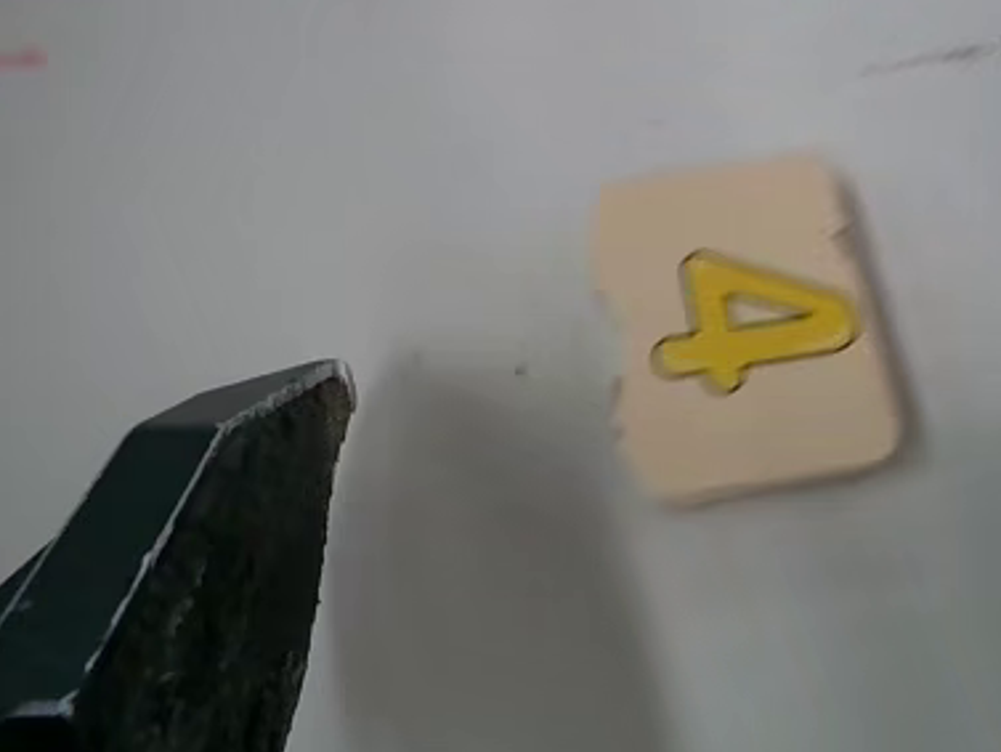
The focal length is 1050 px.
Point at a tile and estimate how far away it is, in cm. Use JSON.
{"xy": [755, 386], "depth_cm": 10.6}
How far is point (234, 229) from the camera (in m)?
0.117
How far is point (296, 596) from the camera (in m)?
0.086
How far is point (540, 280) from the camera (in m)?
0.112
